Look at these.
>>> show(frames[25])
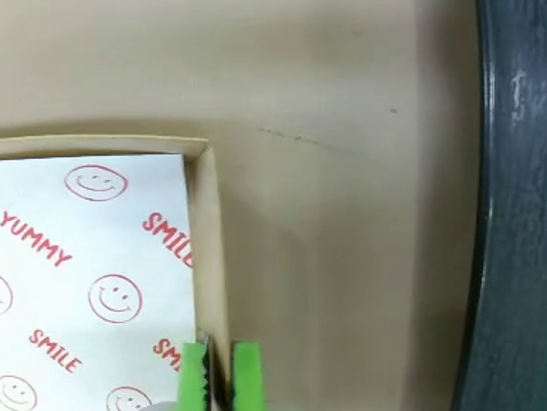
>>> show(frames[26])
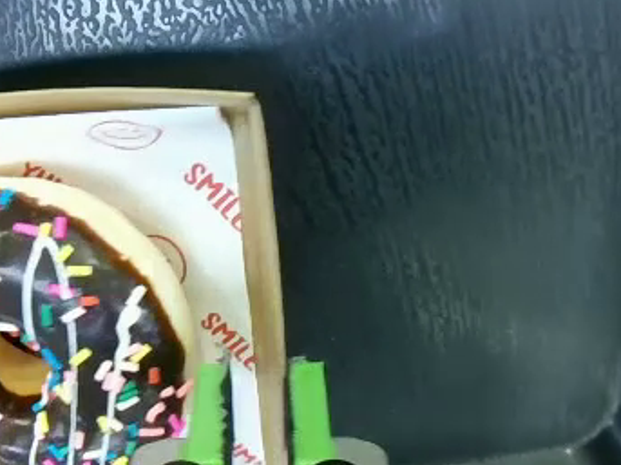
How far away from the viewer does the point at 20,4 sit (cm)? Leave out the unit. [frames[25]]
13.3

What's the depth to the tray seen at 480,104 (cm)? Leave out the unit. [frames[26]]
16.9

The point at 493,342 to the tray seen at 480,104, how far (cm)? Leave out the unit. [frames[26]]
7.7

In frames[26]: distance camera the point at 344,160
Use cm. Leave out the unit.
17.5

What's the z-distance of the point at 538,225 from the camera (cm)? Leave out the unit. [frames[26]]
18.4

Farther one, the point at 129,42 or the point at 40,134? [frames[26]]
point at 129,42

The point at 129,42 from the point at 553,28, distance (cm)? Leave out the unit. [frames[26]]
11.1

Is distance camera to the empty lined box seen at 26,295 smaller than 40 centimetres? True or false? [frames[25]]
true

